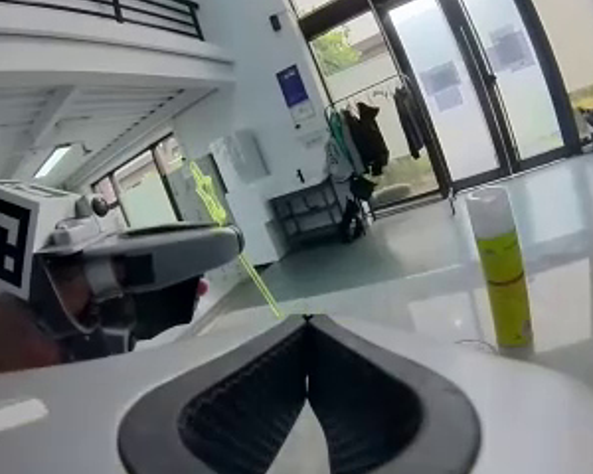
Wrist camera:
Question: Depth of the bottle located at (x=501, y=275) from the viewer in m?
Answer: 0.36 metres

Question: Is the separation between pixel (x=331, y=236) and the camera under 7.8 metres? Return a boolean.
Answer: true

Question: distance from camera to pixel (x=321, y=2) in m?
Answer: 2.83 metres

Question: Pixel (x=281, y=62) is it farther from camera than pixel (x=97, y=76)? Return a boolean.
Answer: true

